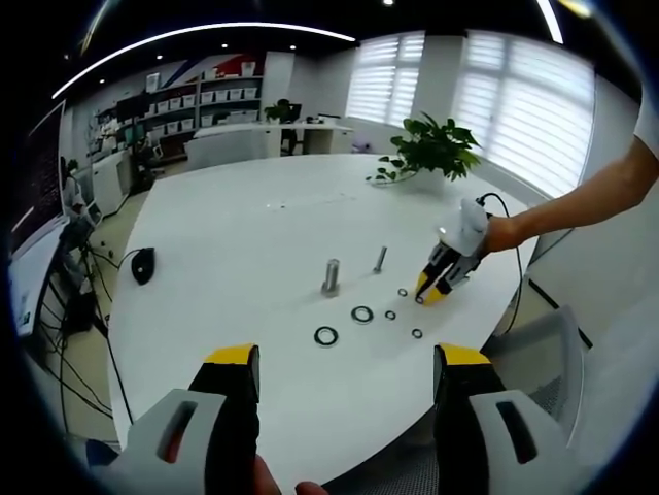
Question: How far from the camera would you say the bolts at column 332, row 275 is?
Answer: 35 centimeters

Question: From the camera, how far is the surface at column 483, row 175?
Answer: 201 centimeters

Question: Tell me how far into the scene the surface at column 353, row 104 sits, measured from the camera.
Answer: 340 centimeters

Question: dist the surface at column 353, row 104 to the surface at column 483, row 175?
Answer: 273 centimeters

Question: Tell me the distance from the camera to the surface at column 397, row 413.
Answer: 22 centimeters

Question: The surface at column 214, row 125 farther than the surface at column 391, row 295 by?
Answer: 283 centimeters

